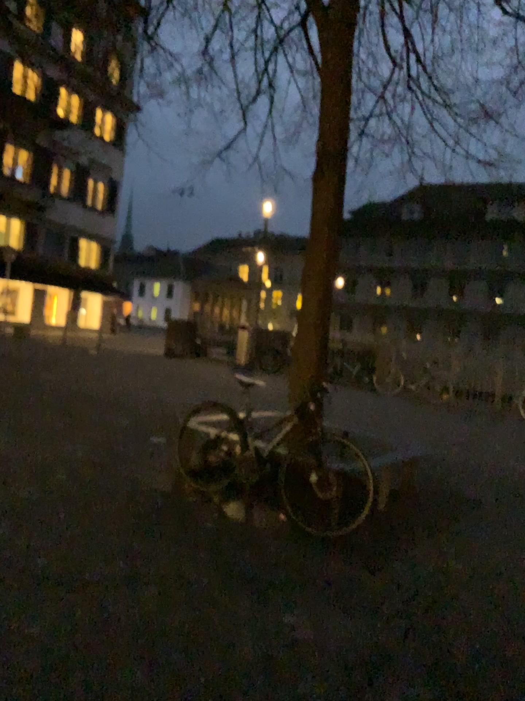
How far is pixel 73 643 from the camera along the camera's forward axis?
2266mm

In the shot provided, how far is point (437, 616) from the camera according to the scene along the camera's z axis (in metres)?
2.93

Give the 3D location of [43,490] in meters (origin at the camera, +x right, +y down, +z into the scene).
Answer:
(-1.46, 0.98, 3.94)

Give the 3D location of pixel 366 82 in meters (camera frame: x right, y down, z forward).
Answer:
(0.68, -1.70, 3.84)

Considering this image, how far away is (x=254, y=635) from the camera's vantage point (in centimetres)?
250

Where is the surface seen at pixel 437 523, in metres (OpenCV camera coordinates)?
(1.34, 1.37, 4.49)

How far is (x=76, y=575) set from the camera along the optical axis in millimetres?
2846

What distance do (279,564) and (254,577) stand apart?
0.28 m

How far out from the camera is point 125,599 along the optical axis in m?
2.67

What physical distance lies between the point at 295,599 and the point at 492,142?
3.45m

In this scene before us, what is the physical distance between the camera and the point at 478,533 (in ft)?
14.3

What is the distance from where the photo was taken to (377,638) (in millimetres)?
2631

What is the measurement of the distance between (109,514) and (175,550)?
0.61 metres

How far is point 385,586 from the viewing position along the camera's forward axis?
3.21m

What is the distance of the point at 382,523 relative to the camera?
433 cm
